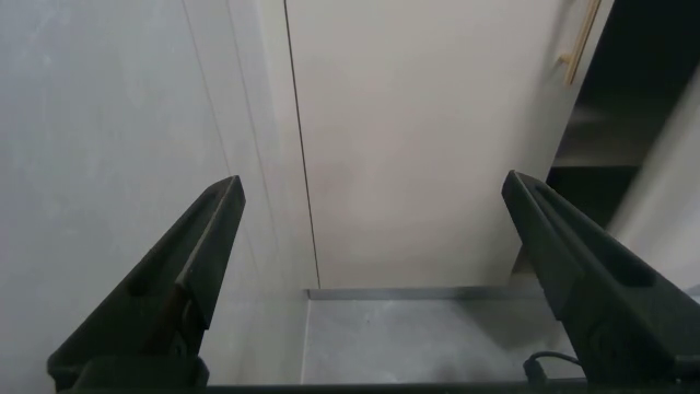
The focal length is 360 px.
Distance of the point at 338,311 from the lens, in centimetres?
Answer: That's 84.4 centimetres.
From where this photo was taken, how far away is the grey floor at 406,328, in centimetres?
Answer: Looks like 81.8 centimetres.
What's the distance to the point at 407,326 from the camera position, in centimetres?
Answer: Approximately 82.3 centimetres.
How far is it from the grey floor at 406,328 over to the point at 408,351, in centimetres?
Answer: Around 5.4 centimetres.
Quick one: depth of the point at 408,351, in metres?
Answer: That's 0.779 metres.
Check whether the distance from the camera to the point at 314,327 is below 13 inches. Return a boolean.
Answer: false
